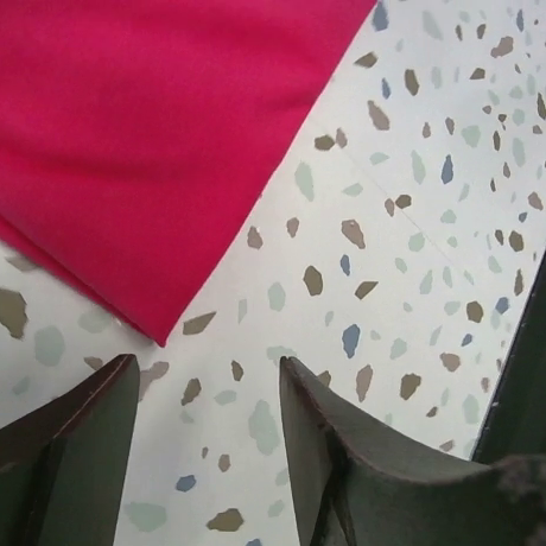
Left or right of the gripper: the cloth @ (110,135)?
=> left
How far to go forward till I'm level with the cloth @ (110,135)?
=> 3.4 inches
